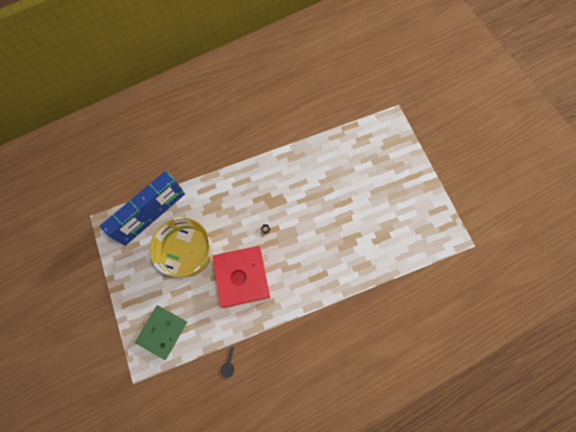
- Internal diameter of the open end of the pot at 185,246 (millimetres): 99
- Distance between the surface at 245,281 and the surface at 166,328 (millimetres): 155
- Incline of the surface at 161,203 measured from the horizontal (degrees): 90
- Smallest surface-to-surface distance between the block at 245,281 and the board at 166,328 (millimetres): 65
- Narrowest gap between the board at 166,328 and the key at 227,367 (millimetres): 87
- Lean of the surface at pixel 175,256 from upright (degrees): 90
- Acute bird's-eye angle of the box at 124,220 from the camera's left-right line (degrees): 44
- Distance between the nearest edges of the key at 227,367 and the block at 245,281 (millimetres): 66
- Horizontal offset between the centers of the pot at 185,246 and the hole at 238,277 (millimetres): 110
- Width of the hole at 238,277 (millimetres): 28
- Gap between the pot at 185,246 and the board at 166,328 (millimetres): 57
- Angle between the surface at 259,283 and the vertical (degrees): 90
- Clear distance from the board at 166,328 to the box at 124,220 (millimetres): 128
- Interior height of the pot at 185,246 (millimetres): 47
